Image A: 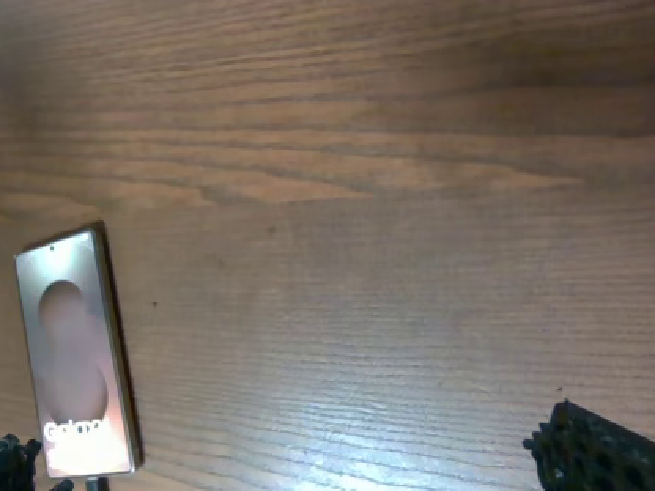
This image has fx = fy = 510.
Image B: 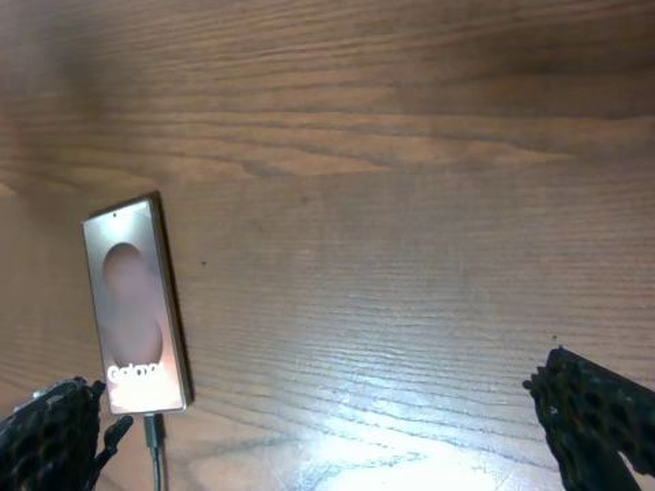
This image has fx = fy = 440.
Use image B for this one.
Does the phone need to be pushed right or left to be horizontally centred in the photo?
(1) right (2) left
1
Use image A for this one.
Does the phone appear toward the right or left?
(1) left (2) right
1
